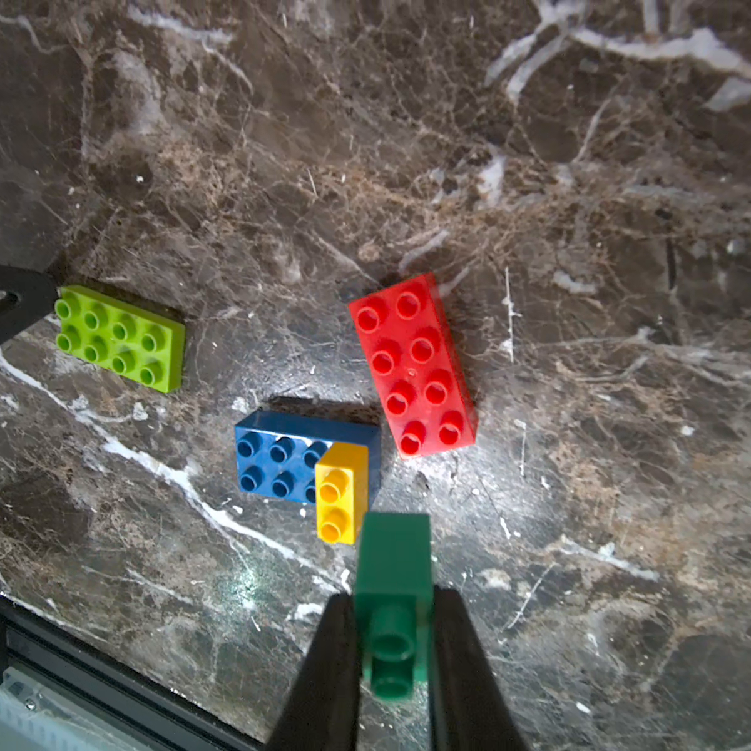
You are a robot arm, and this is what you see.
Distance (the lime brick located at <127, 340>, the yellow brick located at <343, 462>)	121 mm
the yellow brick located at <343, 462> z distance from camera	164 mm
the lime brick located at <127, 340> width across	32 mm
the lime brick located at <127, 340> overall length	64 mm
